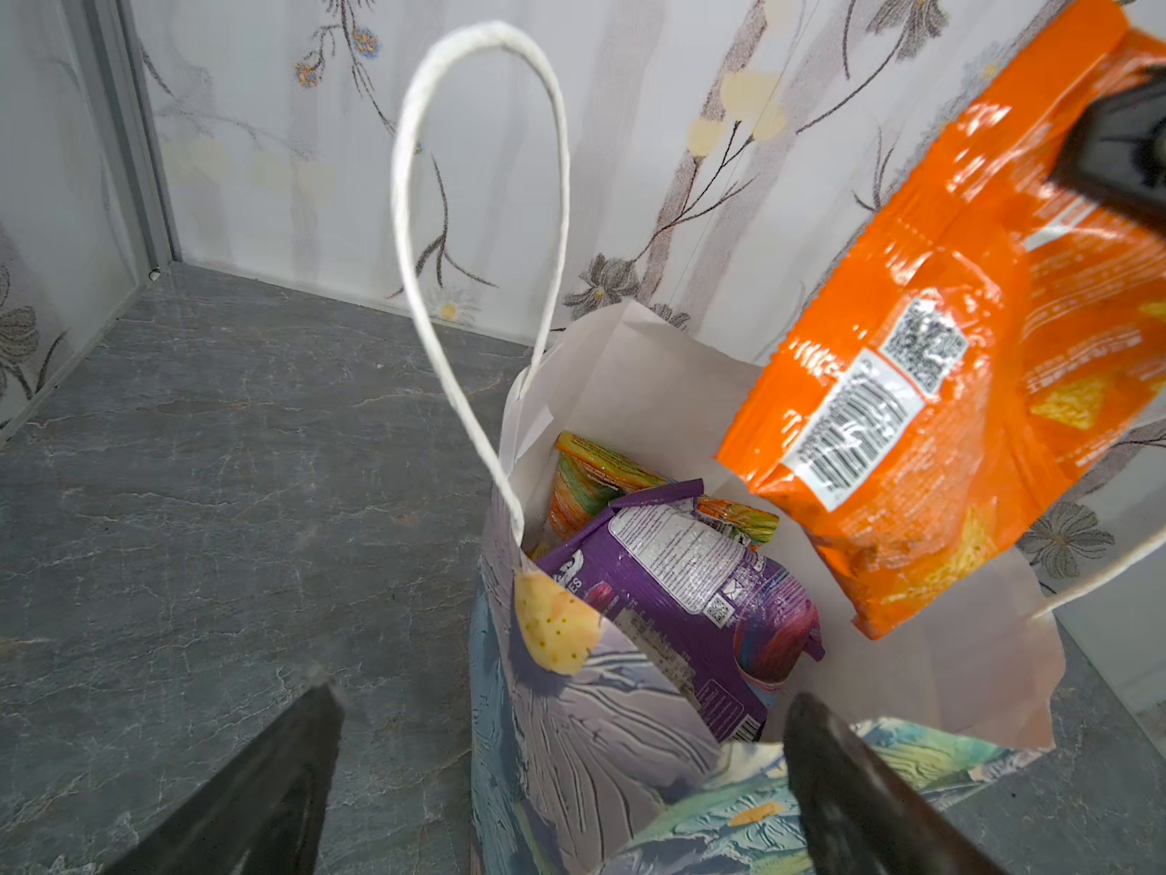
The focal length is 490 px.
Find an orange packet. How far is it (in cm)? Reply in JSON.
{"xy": [991, 335], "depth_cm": 12.6}
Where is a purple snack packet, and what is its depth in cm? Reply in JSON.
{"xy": [709, 606], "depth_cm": 24.4}
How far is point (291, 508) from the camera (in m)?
0.387
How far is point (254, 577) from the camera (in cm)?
34.5
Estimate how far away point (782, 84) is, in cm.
51.5
